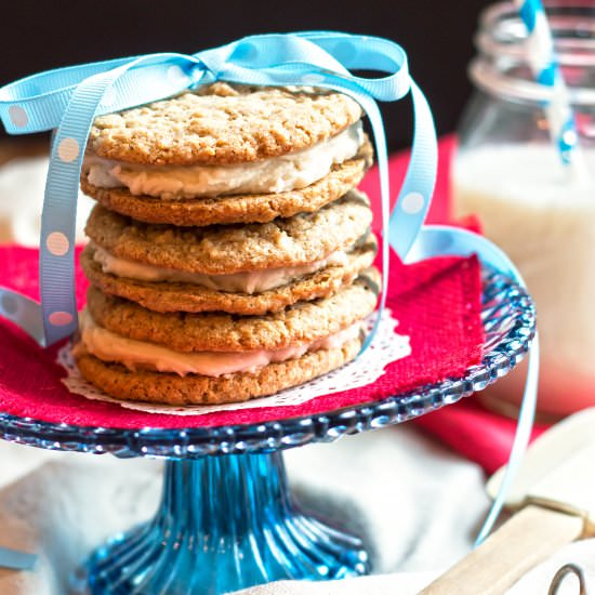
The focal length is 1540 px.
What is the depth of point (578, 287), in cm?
54.9
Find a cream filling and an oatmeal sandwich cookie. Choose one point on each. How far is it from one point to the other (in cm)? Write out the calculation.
Cream filling: pixel (196, 359), depth ≈ 41.1 cm
Oatmeal sandwich cookie: pixel (217, 346), depth ≈ 40.5 cm
Difference across the image ≈ 0.7 cm
Depth difference = 41.1 − 40.5 = 0.6 cm
Distance = √(difference across the image² + depth difference²) = √(0.7² + 0.6²) = 0.9 cm
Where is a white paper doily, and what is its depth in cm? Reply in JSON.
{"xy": [291, 396], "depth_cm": 41.3}
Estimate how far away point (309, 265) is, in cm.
41.5
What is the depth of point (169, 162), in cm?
39.3
